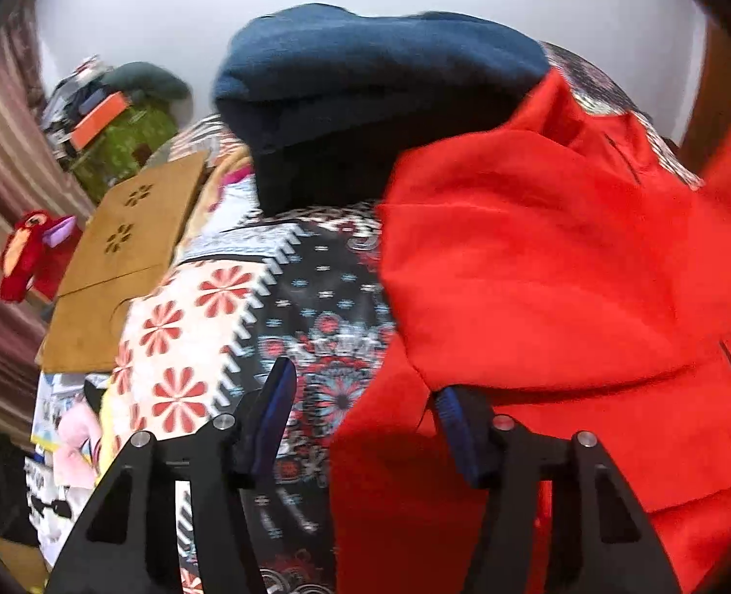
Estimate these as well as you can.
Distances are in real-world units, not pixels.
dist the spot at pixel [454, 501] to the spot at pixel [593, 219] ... 6.7 inches.
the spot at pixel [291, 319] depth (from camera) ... 6.7 inches.
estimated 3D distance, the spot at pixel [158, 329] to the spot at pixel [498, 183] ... 9.1 inches.
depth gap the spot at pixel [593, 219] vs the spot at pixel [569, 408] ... 1.3 inches.
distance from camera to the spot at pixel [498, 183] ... 6.1 inches.
